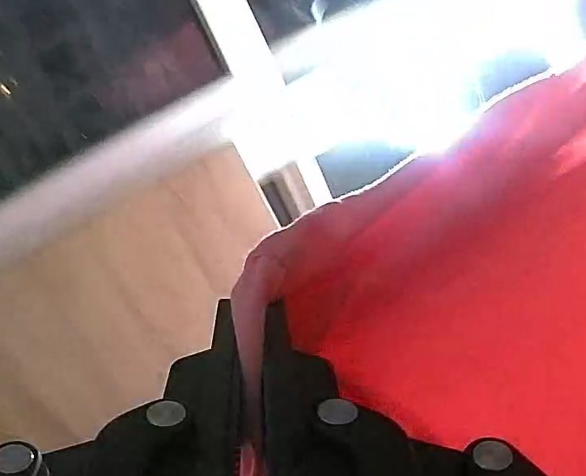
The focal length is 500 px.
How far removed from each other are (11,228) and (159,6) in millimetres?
318

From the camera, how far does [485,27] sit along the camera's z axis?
624 mm

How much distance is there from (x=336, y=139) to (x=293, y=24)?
0.160 m

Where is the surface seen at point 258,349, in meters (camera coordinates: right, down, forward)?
(-0.007, 0.023, 0.103)

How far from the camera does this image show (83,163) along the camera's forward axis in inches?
21.14

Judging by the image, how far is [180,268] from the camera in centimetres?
57.8

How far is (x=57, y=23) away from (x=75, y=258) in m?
0.278

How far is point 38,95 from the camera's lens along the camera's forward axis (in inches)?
20.53

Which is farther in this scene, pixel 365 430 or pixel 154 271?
pixel 154 271

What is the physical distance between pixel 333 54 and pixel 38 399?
1.921ft

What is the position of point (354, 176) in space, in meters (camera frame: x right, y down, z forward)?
(0.094, -0.092, 0.761)

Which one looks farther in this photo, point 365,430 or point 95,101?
point 95,101

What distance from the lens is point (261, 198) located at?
587 millimetres

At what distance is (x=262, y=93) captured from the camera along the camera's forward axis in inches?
22.89

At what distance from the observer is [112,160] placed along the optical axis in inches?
21.44

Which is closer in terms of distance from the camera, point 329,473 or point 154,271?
point 329,473

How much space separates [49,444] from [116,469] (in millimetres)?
657

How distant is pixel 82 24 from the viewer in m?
0.508

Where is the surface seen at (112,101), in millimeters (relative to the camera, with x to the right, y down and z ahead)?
(-213, -159, 550)

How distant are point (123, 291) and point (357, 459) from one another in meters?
0.541

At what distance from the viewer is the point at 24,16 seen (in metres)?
0.483
